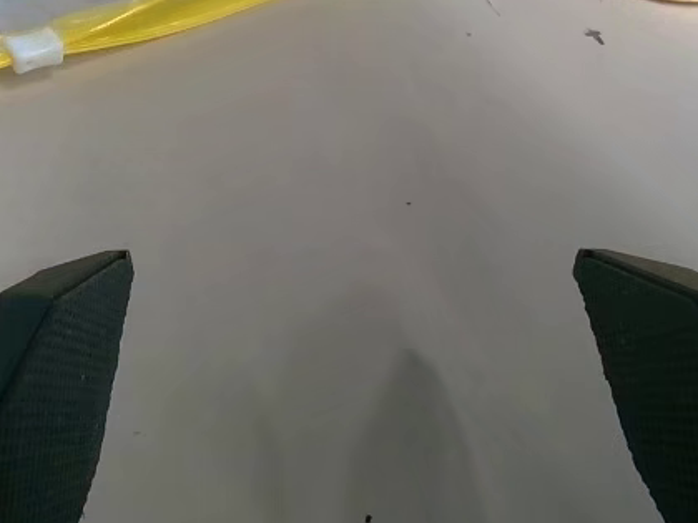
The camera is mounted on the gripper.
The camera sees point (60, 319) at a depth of seven centimetres.
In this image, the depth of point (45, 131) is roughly fourteen centimetres.
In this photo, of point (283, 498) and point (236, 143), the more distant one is point (236, 143).
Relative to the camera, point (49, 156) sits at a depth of fourteen centimetres.
